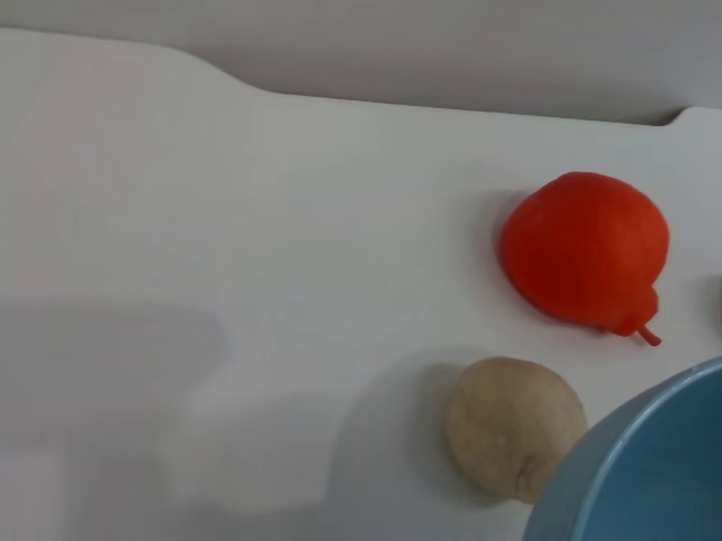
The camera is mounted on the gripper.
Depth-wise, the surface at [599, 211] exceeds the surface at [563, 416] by 5.1cm.
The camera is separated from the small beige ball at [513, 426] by 27.5cm.
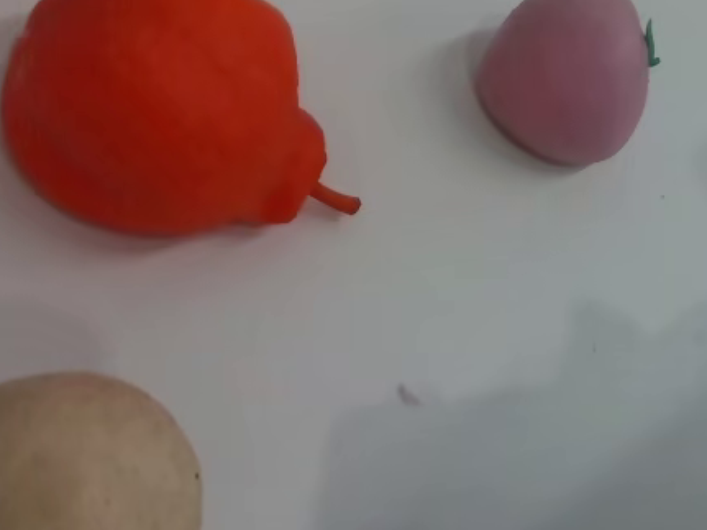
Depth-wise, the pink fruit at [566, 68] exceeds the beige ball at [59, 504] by 11.6cm.
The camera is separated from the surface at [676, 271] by 35.4cm.
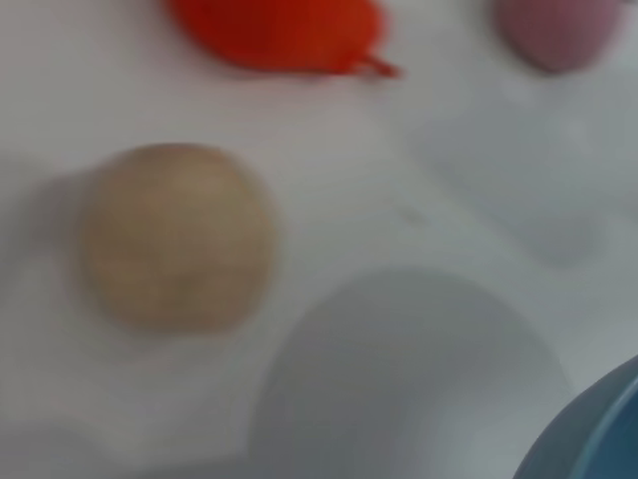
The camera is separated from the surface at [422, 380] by 29.6cm.
